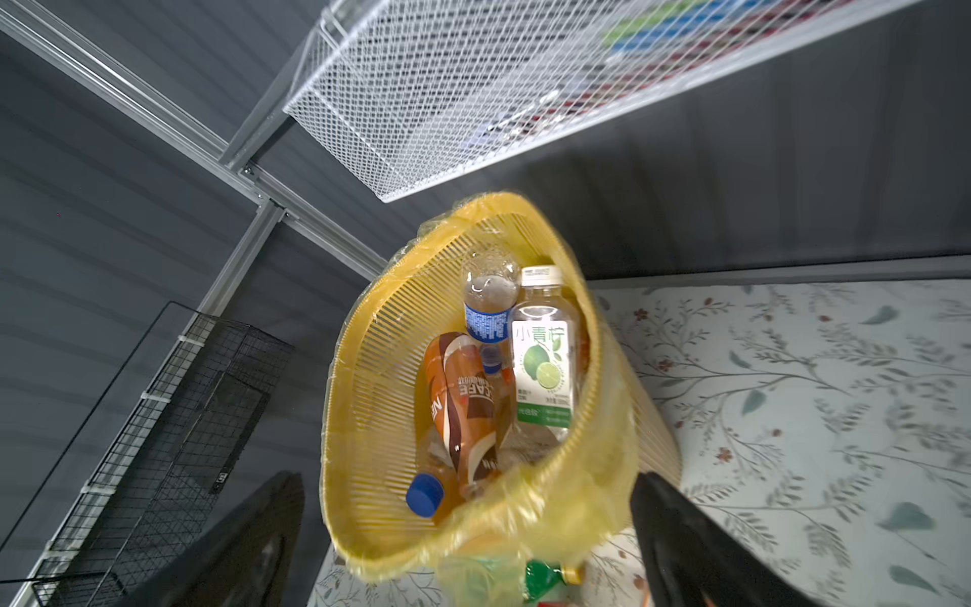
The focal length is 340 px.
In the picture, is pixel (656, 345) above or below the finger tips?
above
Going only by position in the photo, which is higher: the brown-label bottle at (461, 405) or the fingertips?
the brown-label bottle at (461, 405)
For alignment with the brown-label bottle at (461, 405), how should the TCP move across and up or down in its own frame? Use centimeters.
left 0.3; down 12.8
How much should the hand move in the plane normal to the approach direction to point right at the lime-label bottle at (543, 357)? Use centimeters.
right 7.3; down 10.2
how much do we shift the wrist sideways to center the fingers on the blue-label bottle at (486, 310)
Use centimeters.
right 2.2
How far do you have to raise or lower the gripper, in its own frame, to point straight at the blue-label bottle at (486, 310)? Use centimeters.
down 7.6
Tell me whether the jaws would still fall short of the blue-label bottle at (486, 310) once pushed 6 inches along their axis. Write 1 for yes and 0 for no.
1
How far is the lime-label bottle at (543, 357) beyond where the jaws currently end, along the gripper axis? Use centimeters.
19.6
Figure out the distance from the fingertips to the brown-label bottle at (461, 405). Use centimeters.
21.0
